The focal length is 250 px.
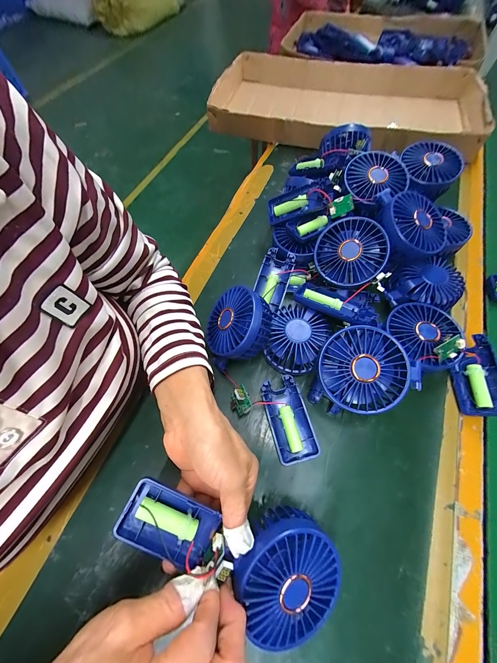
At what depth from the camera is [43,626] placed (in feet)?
0.718

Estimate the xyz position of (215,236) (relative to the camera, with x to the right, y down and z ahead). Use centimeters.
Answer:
(-5.7, -16.4, 42.3)

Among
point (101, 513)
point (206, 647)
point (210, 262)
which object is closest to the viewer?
point (206, 647)

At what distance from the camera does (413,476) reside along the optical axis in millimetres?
263

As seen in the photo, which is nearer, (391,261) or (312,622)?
(312,622)

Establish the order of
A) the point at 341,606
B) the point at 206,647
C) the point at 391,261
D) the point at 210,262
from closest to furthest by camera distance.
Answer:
the point at 206,647 < the point at 341,606 < the point at 391,261 < the point at 210,262

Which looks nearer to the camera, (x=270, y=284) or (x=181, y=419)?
(x=181, y=419)

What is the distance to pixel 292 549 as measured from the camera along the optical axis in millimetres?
188

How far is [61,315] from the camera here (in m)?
0.179

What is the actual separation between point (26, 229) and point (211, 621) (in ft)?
0.887

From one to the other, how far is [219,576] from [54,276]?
0.244 meters

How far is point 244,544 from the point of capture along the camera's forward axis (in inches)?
7.11

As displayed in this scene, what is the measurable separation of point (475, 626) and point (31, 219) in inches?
18.44

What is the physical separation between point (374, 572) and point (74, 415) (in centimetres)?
30.3

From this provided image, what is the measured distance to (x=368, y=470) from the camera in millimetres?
268

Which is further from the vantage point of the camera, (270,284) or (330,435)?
(270,284)

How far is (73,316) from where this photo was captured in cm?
18.6

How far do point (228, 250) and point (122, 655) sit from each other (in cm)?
42.5

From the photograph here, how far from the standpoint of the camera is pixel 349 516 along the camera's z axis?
24.9cm

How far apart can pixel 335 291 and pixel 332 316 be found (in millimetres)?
47

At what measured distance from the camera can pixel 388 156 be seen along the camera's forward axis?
0.350 m

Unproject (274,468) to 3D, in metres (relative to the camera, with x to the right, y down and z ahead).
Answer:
(0.029, 0.153, 0.274)

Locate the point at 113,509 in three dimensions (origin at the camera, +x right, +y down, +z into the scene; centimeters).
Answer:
(-14.2, 18.7, 25.8)
